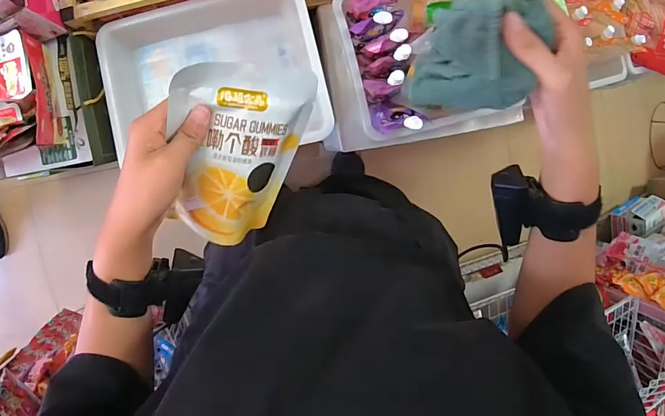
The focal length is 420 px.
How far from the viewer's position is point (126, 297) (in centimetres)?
31.0

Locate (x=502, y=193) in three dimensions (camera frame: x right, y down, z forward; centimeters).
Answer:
(14.9, -0.7, 34.5)

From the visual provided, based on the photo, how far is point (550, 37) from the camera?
0.256 meters

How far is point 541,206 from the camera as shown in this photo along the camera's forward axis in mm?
337

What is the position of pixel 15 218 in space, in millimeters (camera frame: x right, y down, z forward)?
(-1066, 83, 1144)

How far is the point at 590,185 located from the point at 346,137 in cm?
45.8

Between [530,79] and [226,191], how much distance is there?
256 millimetres

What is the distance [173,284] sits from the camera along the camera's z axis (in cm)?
34.2

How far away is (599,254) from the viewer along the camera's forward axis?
104.6 cm

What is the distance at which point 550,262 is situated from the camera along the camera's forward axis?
342mm

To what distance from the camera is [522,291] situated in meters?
0.380

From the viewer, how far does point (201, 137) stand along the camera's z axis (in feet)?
1.008

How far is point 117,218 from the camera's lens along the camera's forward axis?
28.9cm

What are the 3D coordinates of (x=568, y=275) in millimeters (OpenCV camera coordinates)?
(211, 67, 327)

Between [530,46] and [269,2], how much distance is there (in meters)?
0.433
